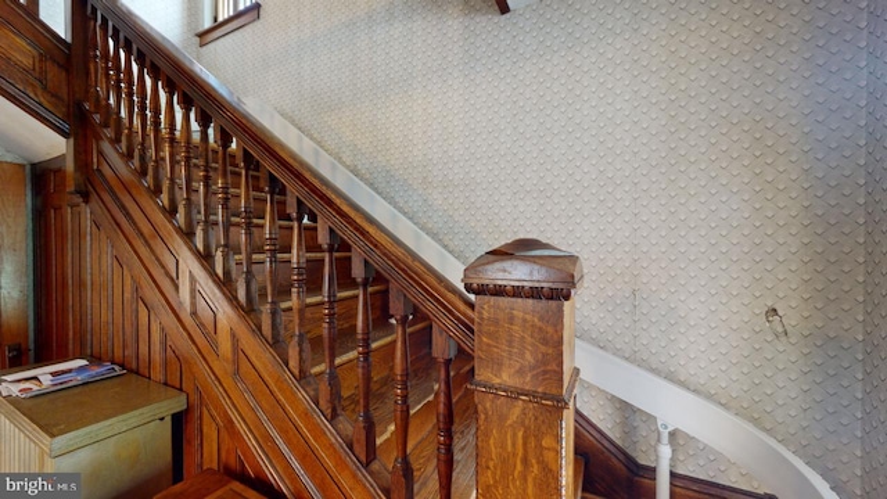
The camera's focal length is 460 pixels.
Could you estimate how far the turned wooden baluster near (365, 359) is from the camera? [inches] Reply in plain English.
The range from the camera to the turned wooden baluster near (365, 359) is 48.0 in.
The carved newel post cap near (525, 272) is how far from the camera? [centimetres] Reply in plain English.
The estimated depth of the carved newel post cap near (525, 272) from the camera is 90.7 cm.
